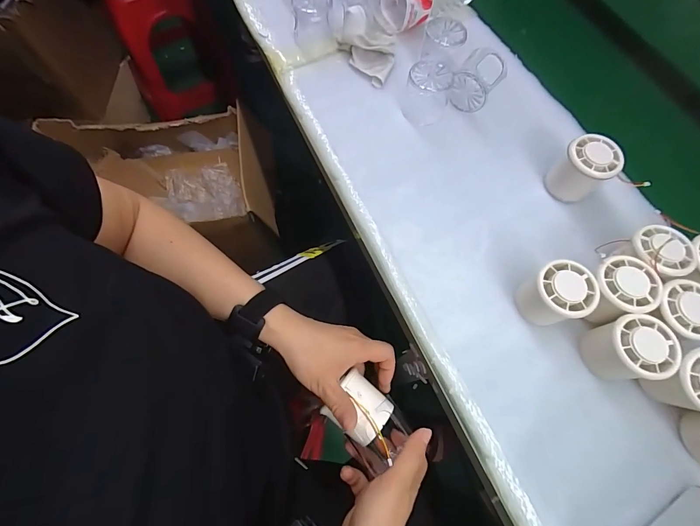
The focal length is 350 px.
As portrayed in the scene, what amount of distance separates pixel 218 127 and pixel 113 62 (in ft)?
2.719

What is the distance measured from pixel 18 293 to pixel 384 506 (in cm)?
28.1

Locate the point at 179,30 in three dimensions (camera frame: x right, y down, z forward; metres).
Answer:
(-0.754, -1.026, 1.530)

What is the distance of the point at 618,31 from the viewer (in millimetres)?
639

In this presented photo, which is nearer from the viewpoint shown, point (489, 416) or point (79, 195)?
point (79, 195)

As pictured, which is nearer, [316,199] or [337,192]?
[337,192]

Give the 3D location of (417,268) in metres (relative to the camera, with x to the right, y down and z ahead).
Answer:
(0.075, 0.006, 0.386)

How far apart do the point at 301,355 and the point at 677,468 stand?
1.174ft

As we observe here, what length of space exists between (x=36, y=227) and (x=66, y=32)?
155.3 centimetres

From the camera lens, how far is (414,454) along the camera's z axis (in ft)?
0.998

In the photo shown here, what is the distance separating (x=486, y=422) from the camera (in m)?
0.327

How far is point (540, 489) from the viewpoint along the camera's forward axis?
31.0 centimetres

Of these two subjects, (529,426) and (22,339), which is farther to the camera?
(529,426)

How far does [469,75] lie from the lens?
0.424m

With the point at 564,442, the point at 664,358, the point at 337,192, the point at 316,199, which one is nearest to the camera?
the point at 664,358

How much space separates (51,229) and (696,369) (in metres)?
0.485

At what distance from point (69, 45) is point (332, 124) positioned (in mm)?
1398

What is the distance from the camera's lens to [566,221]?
411mm

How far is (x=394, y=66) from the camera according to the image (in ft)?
1.639

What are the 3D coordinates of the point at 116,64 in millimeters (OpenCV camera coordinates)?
(-940, -797, 1394)

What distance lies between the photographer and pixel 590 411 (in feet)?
1.113

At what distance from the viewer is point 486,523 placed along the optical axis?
38.72 inches

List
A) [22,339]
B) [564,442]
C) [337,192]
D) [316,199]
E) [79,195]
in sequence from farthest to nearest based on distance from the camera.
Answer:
[316,199], [337,192], [564,442], [79,195], [22,339]
